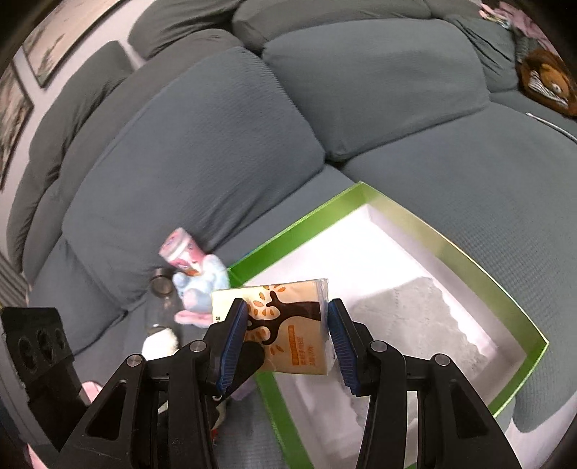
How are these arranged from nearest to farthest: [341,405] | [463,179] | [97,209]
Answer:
[341,405]
[463,179]
[97,209]

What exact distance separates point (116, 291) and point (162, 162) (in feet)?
1.289

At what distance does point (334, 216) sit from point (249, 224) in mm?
233

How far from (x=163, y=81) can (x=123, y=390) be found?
1.930 ft

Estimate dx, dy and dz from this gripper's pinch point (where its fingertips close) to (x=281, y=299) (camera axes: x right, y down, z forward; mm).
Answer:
(-4, -8, -16)

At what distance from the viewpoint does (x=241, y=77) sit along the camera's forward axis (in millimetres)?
325

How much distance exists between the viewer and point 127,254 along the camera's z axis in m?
0.426

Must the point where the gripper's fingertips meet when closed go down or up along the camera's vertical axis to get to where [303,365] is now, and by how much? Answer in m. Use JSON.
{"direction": "down", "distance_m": 0.026}

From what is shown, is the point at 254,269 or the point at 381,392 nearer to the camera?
the point at 381,392

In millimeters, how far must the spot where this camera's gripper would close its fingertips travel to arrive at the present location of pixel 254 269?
152

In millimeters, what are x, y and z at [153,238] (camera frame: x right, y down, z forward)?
(-283, -15, 413)

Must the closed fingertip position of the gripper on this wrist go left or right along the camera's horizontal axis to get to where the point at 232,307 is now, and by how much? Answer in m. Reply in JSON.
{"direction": "left", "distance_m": 0.029}

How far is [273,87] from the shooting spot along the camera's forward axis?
1.191 ft

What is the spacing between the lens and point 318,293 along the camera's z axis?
4.31 inches

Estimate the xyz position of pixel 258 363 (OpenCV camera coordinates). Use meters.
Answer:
(-0.016, 0.065, 0.110)

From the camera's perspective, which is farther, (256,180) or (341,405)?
(256,180)

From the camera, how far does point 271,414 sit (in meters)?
0.133

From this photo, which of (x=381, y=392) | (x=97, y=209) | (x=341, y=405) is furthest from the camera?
(x=97, y=209)

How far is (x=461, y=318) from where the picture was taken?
0.163m

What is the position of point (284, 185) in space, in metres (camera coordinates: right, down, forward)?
(-0.005, -0.122, 0.440)

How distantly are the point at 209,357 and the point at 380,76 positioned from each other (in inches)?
21.20

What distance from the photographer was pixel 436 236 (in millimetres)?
168

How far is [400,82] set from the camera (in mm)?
349

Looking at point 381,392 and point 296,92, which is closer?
point 381,392

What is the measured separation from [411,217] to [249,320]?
17.6 centimetres

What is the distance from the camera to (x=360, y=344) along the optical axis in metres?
0.078

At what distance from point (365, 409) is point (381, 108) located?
51.9cm
